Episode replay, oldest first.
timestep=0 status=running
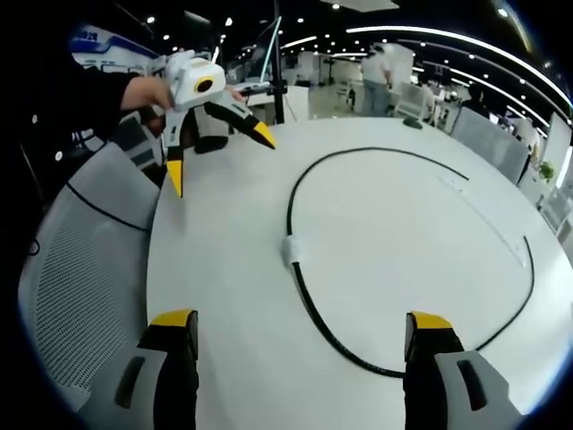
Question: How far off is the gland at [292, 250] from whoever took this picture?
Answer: 221 millimeters.

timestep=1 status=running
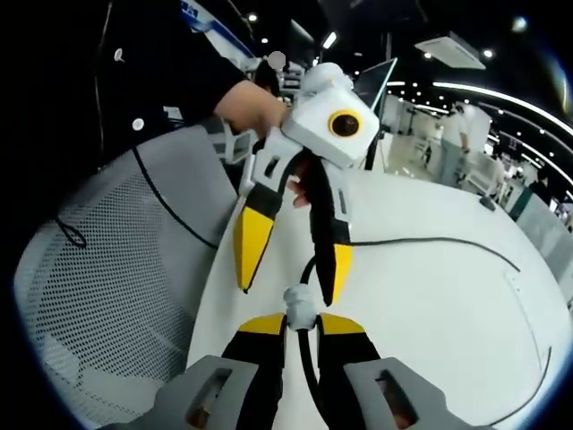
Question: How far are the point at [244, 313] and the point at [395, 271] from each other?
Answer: Best guess: 211 millimeters.

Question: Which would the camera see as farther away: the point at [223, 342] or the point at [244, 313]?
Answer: The point at [244, 313] is farther.

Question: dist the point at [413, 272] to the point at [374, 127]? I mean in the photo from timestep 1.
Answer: Somewhere around 219 millimeters.

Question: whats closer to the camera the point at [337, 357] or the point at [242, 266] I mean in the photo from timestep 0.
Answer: The point at [337, 357], by the look of it.

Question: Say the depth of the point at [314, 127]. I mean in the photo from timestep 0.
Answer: Approximately 565 millimeters.

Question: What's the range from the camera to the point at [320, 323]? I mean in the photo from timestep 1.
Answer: 93 millimeters.

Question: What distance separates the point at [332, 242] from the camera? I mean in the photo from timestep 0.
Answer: The camera is 231 millimeters from the point at [332, 242].

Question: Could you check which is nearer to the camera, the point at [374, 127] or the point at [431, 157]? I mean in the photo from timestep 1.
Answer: The point at [374, 127], I think.

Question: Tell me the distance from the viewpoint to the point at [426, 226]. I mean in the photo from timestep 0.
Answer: 245 millimeters.

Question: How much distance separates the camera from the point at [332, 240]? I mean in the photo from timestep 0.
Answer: The depth is 234 millimeters.

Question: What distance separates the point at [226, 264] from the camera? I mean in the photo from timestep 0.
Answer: It's roughly 212 millimeters from the lens.

